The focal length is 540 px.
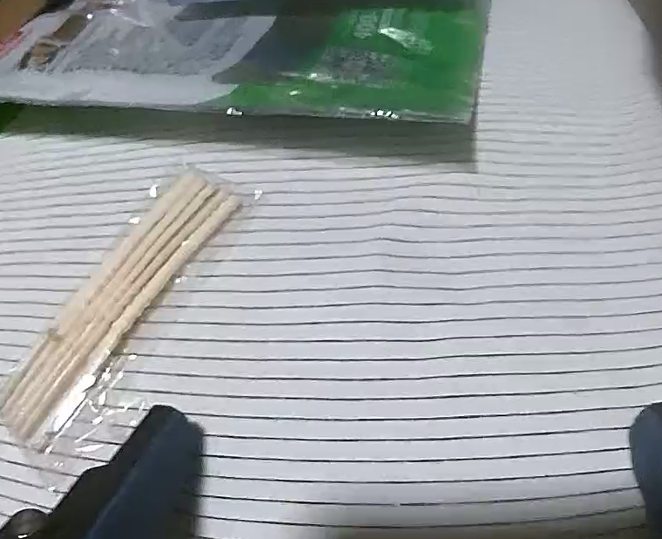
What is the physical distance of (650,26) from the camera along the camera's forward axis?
7.28 inches

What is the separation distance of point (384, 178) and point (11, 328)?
0.410 feet

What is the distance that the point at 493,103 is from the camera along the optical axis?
0.168 meters

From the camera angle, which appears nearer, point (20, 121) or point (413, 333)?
point (413, 333)

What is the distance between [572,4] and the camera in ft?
0.653

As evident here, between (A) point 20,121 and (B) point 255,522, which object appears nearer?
(B) point 255,522

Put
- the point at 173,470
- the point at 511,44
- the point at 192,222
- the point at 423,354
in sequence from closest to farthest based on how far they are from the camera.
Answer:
1. the point at 173,470
2. the point at 423,354
3. the point at 192,222
4. the point at 511,44

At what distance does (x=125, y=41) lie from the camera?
207 millimetres

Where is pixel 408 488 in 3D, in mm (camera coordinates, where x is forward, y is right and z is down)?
(106, 15, 46)

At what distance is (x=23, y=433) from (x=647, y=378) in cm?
16.1

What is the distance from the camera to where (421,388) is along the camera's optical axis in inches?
4.65

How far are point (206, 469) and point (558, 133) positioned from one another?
14.0 cm

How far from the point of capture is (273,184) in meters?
0.161

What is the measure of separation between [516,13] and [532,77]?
48mm

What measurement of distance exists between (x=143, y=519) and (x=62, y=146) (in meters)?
0.159

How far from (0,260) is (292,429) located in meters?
0.123

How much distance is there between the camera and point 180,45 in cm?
19.9

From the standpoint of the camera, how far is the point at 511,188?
0.480 ft

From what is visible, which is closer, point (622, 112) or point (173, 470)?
point (173, 470)

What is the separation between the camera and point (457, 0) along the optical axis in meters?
0.191

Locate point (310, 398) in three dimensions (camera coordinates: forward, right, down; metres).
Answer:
(0.121, -0.005, 0.029)

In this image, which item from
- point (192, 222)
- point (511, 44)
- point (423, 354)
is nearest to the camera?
point (423, 354)

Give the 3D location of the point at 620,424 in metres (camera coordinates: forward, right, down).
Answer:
(0.104, 0.063, 0.036)
